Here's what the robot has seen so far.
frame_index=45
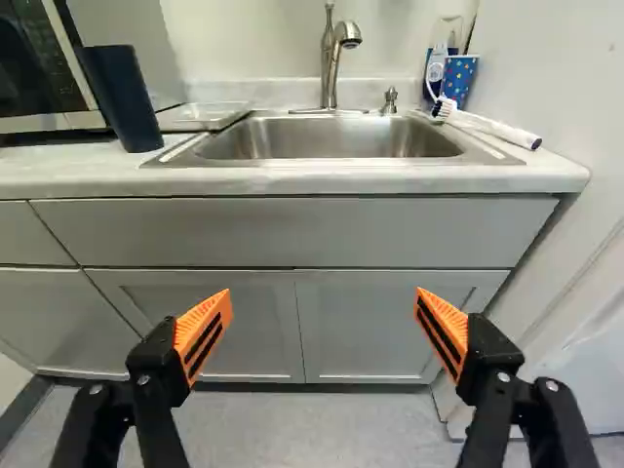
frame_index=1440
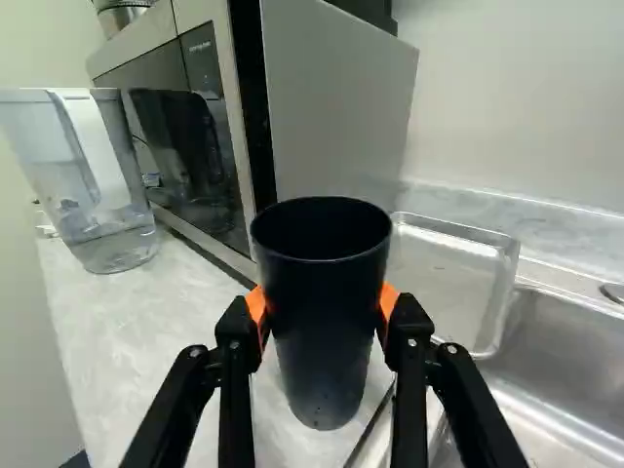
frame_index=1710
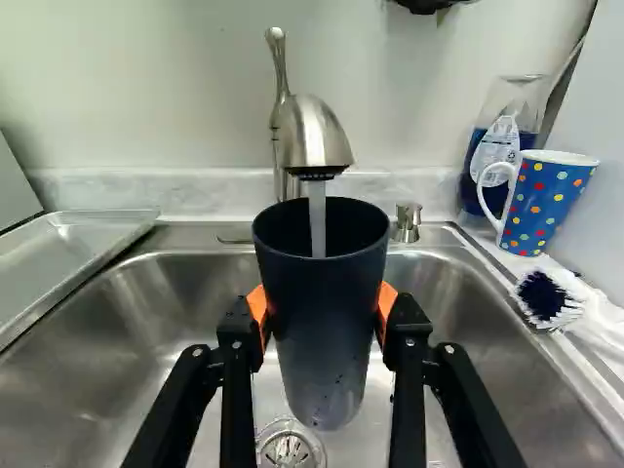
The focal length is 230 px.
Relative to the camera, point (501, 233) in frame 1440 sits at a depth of 427 mm.
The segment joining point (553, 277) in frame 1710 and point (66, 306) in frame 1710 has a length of 544 mm.
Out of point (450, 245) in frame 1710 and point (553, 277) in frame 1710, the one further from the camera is point (450, 245) in frame 1710.
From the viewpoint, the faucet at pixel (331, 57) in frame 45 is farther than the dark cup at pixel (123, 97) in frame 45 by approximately 230 mm.
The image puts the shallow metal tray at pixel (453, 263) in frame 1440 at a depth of 388 mm.
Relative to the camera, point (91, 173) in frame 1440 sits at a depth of 247 mm.
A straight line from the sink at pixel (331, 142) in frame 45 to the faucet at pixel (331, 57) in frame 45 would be 219 mm long.
